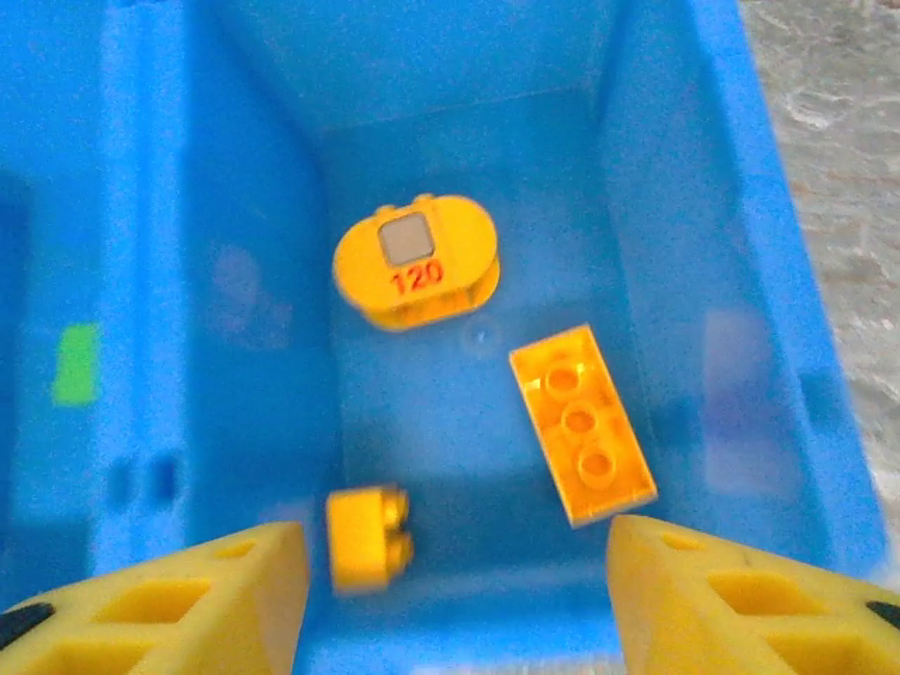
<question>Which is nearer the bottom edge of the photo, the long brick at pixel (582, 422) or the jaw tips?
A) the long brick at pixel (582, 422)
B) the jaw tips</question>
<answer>B</answer>
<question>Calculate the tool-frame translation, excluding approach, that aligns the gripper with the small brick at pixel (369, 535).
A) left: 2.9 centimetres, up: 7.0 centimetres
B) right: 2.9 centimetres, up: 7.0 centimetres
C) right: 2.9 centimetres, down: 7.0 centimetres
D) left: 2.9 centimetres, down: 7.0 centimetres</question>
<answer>D</answer>
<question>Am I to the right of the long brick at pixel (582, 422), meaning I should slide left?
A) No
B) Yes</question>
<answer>A</answer>
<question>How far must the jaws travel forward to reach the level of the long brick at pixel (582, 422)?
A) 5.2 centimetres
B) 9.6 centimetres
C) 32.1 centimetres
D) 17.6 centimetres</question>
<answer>B</answer>
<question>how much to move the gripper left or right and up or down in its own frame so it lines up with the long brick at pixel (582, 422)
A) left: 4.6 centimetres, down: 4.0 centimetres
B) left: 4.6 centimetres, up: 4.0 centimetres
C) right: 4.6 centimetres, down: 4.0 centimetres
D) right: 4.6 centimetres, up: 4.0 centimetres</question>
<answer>C</answer>
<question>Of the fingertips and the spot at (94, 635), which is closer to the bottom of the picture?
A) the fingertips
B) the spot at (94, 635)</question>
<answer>B</answer>
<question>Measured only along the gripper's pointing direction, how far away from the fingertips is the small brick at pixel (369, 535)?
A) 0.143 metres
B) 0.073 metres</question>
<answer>B</answer>
